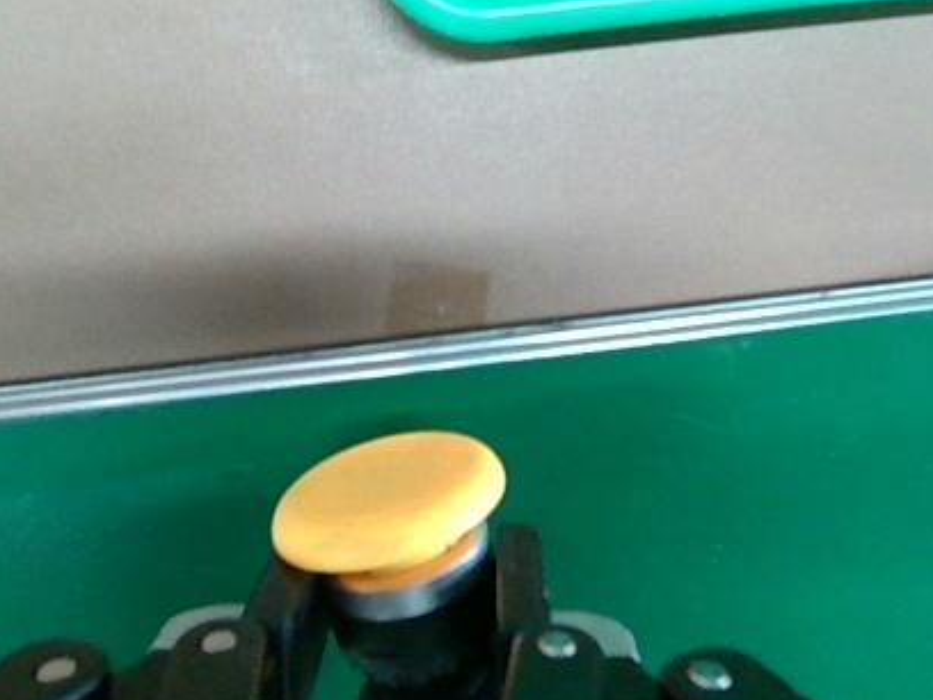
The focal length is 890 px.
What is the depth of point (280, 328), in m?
0.265
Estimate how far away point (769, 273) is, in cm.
27.1
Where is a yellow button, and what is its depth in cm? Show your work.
Location: (389, 502)
Edge pixels: (273, 533), (504, 476)
Size in the image = √((504 - 273)² + (533 - 476)²) = 238 px
Actual size ≈ 3.8 cm
Depth = focal length × actual size / size in the image = 890 × 3.8 / 238 = 14.2 cm
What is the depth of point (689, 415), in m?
0.202
